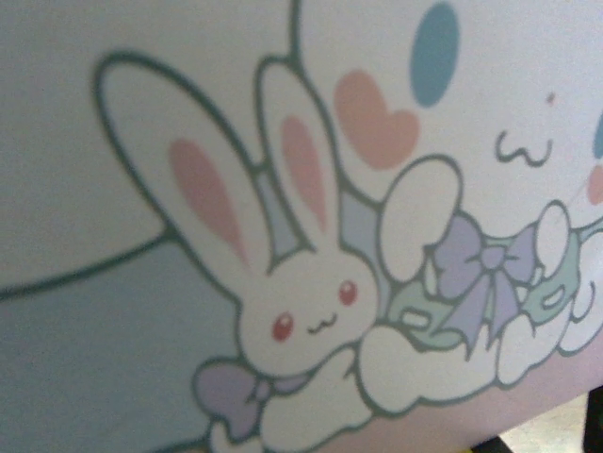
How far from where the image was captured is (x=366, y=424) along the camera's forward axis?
0.045 metres

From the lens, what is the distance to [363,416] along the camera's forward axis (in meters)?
0.044

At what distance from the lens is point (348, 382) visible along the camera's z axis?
0.042 m

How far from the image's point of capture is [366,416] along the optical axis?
1.75 inches

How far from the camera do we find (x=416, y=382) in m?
0.046

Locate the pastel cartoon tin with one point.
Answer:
(311, 283)
